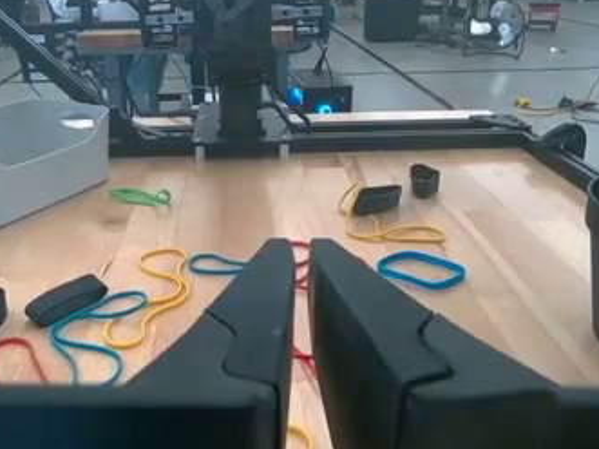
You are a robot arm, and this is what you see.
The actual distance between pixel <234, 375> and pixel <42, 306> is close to 38.6 cm.
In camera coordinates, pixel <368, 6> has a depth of 464.2 cm.
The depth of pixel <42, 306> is 40.3 cm.
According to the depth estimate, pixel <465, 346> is 7.2 cm from the camera.
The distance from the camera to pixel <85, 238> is 52.8 cm.
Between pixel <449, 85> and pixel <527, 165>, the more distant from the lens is pixel <449, 85>.
